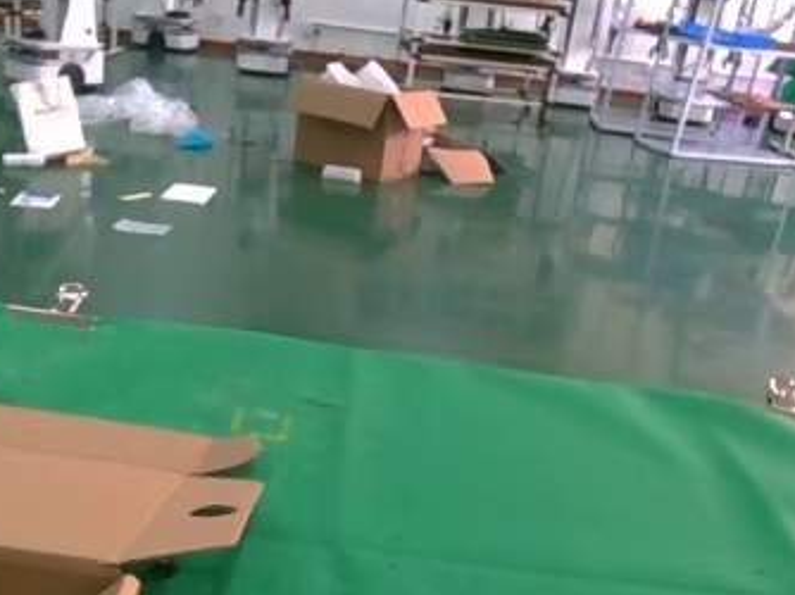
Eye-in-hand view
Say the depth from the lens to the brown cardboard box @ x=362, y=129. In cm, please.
408.9 cm
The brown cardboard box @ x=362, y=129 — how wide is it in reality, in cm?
33.5 cm
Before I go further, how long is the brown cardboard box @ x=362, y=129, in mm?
570 mm
